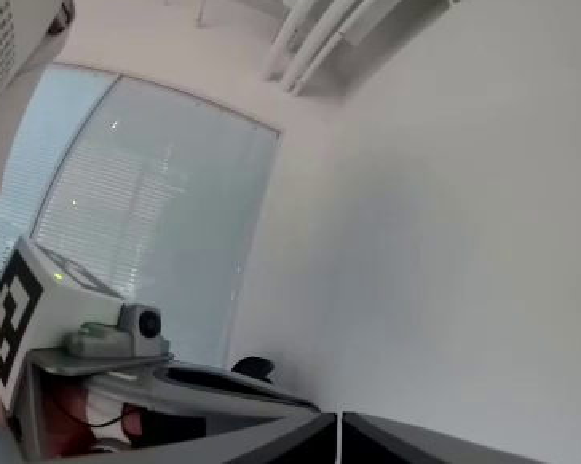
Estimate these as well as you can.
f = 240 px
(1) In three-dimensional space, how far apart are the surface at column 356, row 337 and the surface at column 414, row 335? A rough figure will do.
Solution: Straight line: 23 centimetres.
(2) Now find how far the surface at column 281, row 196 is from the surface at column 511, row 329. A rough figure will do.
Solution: About 126 centimetres apart.
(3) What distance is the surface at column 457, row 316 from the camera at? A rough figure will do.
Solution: About 40 centimetres.
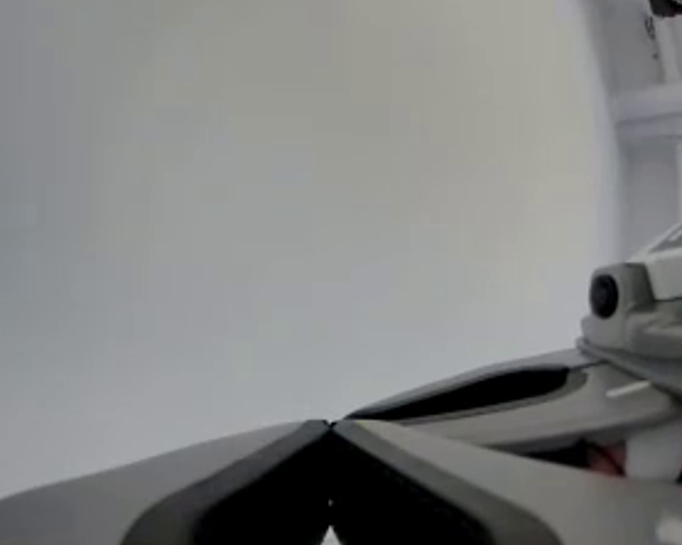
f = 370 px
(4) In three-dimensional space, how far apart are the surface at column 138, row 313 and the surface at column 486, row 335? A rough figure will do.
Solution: Straight line: 53 centimetres.
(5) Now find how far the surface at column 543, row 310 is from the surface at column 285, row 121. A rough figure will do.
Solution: About 71 centimetres apart.
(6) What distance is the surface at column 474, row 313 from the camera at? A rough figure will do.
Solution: About 57 centimetres.
